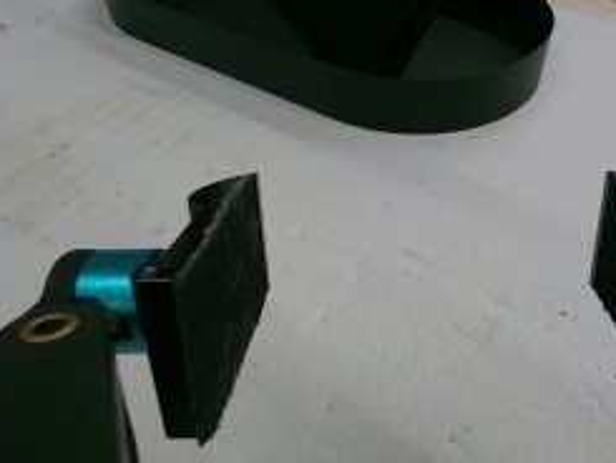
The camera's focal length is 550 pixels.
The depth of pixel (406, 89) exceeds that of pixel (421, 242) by 3.5 centimeters.
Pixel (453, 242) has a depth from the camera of 20.9 centimeters.
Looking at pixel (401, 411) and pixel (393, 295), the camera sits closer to pixel (401, 411).
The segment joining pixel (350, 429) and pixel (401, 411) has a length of 1.6 centimeters.
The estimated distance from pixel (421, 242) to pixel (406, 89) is 7.7 centimeters.
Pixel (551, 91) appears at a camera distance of 28.2 centimeters.
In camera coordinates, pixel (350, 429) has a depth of 16.0 centimeters.
